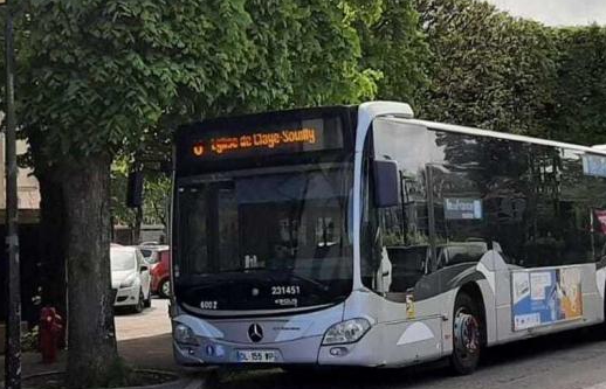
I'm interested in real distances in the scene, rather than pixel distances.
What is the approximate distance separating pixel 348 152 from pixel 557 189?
6.00 meters

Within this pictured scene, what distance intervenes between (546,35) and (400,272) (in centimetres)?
1937

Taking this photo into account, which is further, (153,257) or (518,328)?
(153,257)

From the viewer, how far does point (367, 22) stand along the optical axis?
1715 cm

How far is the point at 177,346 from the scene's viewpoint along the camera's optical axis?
12.9 metres

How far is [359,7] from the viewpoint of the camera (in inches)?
644

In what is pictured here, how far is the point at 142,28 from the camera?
37.3ft

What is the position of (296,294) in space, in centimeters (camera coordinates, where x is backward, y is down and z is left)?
(-1199, 114, 7)

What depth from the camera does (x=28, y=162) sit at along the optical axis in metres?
18.2

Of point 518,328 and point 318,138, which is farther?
point 518,328

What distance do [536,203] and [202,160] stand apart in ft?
19.2

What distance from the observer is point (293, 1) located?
1406 centimetres

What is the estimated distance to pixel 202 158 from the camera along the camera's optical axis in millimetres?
12754

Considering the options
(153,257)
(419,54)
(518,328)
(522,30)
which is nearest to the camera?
(518,328)

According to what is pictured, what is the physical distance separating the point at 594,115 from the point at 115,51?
836 inches

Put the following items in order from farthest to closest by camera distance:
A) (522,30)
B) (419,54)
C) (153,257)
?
(153,257)
(522,30)
(419,54)

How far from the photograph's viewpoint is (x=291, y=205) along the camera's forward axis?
40.0 ft

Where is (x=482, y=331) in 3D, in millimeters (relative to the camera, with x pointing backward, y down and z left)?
(-14329, 1850, -2428)

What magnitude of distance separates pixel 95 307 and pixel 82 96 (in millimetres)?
2981

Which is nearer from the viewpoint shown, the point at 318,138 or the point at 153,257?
the point at 318,138

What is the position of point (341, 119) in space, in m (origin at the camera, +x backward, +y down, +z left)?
(-12.13, -0.86, -0.44)

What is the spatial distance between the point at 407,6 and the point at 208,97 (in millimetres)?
8815

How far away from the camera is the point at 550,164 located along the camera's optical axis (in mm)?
16782
